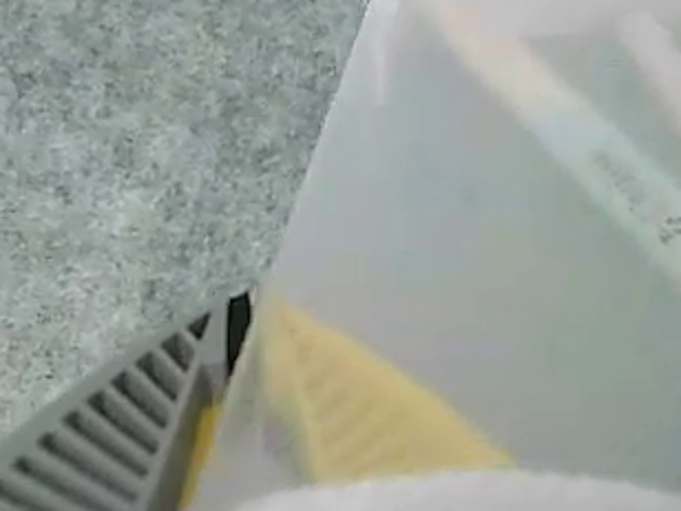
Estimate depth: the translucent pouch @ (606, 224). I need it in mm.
That's 190 mm.
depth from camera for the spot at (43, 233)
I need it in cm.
Close to 25.6 cm.
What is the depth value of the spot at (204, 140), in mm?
It's about 253 mm away.
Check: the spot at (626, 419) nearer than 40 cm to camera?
Yes
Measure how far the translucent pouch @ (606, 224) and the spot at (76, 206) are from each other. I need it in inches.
Estimated: 5.3 in.
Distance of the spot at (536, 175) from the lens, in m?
Somewhere near 0.189 m.
